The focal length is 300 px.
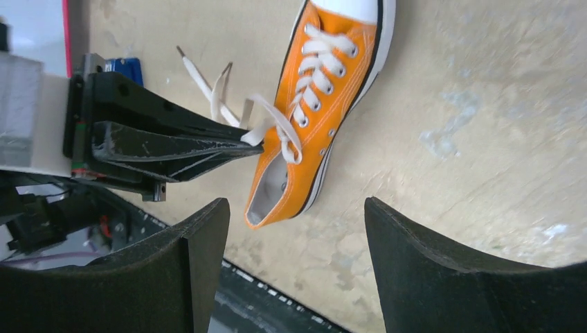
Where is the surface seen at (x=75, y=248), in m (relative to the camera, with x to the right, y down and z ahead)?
(-0.445, 0.153, 0.591)

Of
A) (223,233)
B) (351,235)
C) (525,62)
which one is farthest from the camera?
(351,235)

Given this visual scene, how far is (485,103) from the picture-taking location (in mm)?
237

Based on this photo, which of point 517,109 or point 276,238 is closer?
point 517,109

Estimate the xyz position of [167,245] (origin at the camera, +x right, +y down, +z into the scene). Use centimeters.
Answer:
(-3.8, 2.1, 8.6)

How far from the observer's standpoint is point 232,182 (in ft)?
1.277

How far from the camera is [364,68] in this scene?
240 mm

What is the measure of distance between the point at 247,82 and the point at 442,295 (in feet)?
1.026

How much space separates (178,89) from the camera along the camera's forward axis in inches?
15.43

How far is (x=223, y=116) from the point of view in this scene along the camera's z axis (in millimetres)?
360

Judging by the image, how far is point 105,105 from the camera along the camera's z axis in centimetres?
17.6

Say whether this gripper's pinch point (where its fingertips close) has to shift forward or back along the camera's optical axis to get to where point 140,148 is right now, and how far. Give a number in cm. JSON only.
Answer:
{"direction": "forward", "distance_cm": 3.7}

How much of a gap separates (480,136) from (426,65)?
73mm

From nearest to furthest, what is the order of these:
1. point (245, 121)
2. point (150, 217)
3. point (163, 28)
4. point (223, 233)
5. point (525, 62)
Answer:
point (223, 233), point (525, 62), point (245, 121), point (163, 28), point (150, 217)

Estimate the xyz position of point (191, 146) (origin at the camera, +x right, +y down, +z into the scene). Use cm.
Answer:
(-7.7, -1.8, 21.6)

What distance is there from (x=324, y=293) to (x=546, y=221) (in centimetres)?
23.4

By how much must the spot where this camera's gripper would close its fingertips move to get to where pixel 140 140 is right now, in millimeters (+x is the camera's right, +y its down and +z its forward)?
(-98, -35, 38)

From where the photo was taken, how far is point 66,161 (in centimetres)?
17.0

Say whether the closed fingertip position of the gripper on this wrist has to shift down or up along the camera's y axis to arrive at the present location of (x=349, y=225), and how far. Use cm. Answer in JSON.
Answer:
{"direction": "down", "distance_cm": 4.3}

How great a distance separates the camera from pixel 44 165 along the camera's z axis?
0.157 meters

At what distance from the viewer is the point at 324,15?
0.237 metres

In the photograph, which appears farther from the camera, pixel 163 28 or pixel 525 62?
pixel 163 28

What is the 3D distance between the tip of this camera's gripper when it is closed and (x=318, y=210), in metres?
0.191

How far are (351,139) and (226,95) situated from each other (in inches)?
6.36

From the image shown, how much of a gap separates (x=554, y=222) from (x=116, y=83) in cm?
33.0

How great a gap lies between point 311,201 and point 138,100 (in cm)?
18.6

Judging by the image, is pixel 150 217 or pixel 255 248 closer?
pixel 255 248
